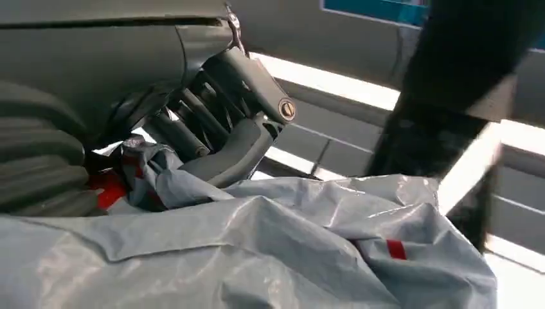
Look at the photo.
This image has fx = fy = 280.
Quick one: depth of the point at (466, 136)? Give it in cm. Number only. 32.5
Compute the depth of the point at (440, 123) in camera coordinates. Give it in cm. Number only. 33.7
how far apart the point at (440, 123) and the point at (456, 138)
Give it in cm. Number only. 2.4
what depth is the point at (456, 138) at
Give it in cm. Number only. 32.6
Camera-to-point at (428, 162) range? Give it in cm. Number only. 31.8
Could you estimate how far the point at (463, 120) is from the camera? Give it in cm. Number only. 33.4
